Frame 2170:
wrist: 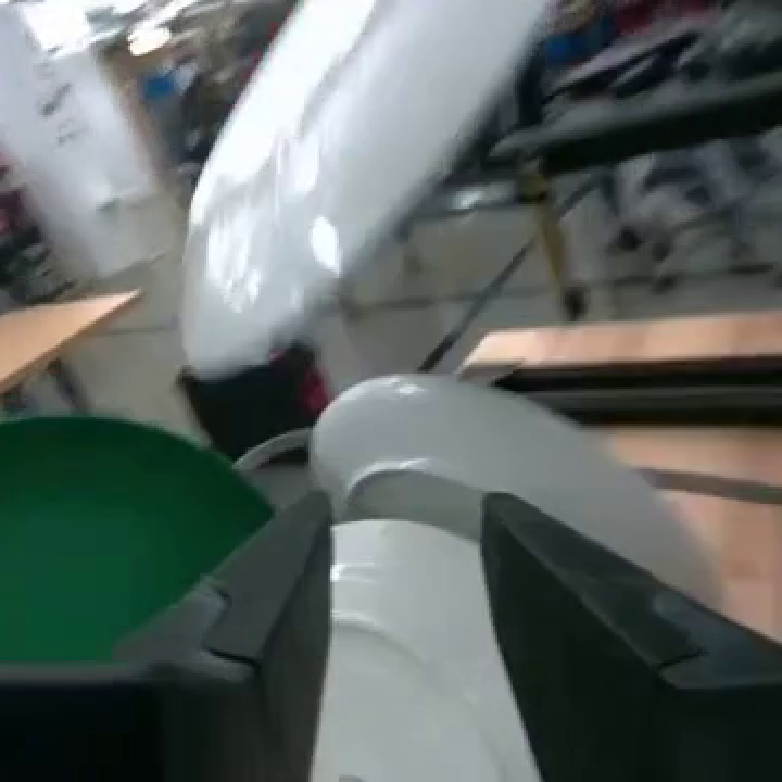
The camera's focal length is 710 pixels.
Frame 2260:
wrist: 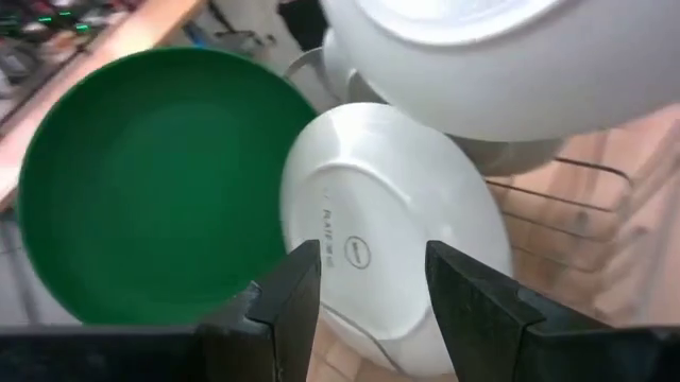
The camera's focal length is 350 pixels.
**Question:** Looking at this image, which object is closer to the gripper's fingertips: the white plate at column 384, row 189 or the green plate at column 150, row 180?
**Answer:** the white plate

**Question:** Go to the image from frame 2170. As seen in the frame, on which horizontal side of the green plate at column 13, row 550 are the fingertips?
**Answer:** right

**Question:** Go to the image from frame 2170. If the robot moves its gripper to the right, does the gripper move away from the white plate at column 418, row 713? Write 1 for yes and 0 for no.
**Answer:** 0

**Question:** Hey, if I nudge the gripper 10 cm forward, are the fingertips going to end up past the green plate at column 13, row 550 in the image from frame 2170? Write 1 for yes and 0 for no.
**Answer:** 0

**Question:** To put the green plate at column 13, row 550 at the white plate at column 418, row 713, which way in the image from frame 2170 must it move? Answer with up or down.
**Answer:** down

